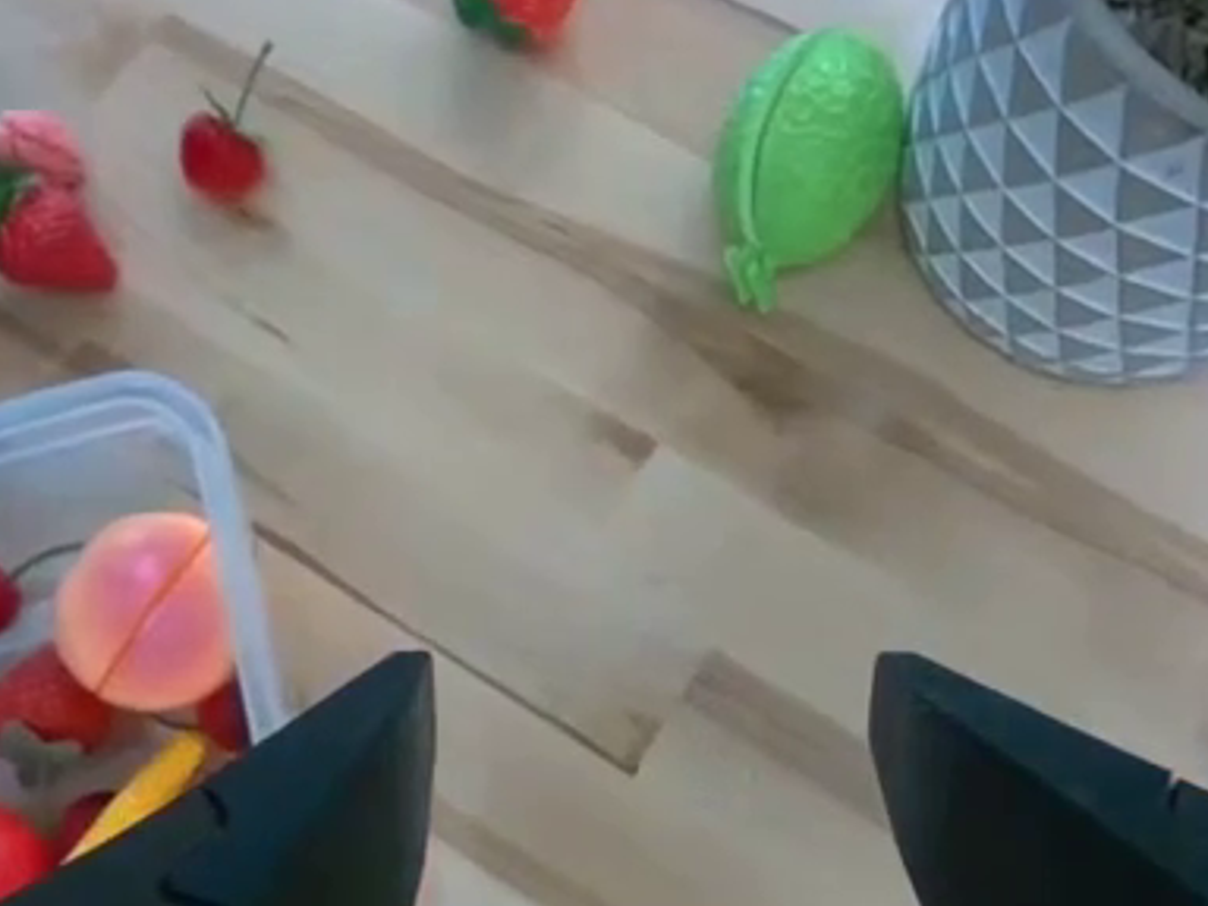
<question>From the camera's view, which of the two is not the leftmost: the green fruit at pixel (810,149) or the orange round fruit at pixel (143,618)?</question>
<answer>the green fruit</answer>
<question>For the orange round fruit at pixel (143,618) to have a larger x coordinate than the green fruit at pixel (810,149), which way must the x-axis increase across the image: right or left?</question>
<answer>left</answer>
